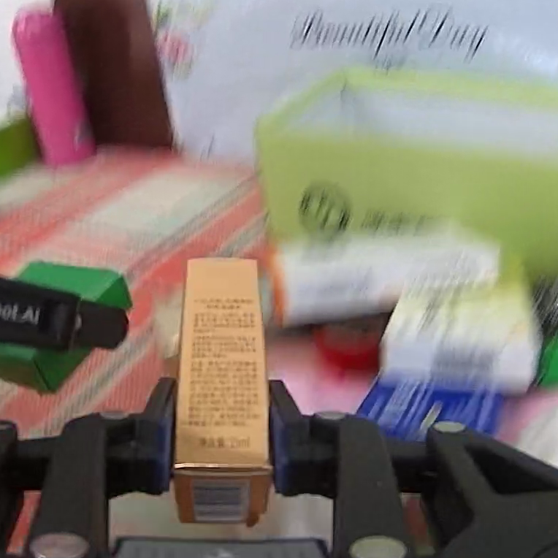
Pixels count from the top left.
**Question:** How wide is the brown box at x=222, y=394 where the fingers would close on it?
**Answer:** around 2.1 cm

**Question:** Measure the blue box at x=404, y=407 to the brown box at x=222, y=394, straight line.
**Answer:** around 10.7 cm

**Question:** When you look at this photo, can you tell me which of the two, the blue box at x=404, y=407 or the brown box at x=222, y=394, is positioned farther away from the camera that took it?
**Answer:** the blue box

